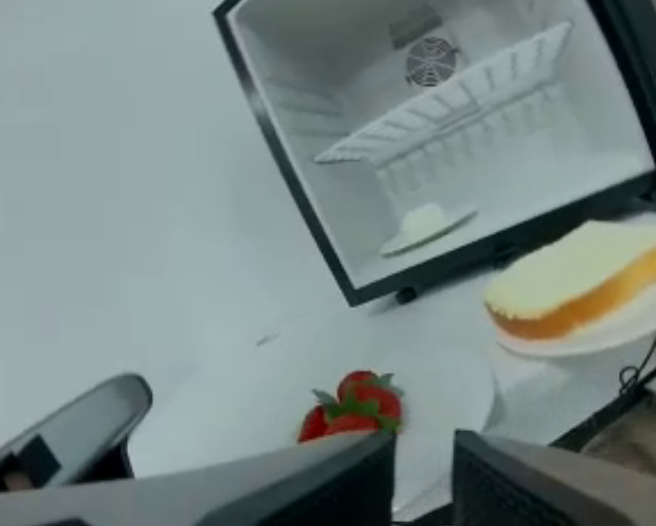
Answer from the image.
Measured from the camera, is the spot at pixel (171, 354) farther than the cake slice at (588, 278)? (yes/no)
Yes.
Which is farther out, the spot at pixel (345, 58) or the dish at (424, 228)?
The spot at pixel (345, 58).
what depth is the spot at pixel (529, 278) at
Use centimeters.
21.2 centimeters.
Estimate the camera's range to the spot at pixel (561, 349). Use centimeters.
15.5 centimeters.
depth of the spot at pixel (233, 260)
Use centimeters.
81.0 centimeters.
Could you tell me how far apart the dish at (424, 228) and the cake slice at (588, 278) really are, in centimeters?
27.9 centimeters.
